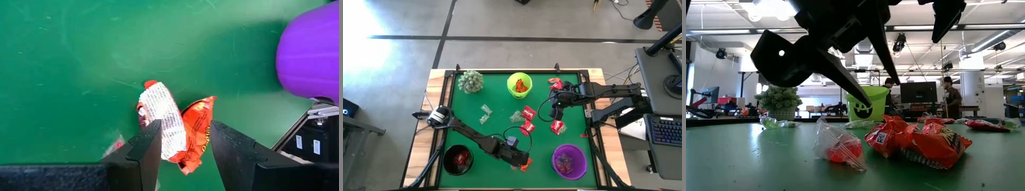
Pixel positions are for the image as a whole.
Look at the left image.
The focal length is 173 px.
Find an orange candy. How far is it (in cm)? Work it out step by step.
Position in the image: (198, 130)
Opposite edges: (183, 172), (203, 98)
Size in the image = sqrt((203 - 183)^2 + (172 - 98)^2) = 77 px
Real size: about 6.9 cm
Distance from the camera = focal length * real size / size in the image = 173 * 6.9 / 77 = 15.5 cm
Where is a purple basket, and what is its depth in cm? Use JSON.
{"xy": [312, 50], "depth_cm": 18.8}
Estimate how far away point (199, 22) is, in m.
0.162
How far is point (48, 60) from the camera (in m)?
0.106
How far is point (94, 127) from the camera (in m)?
0.126
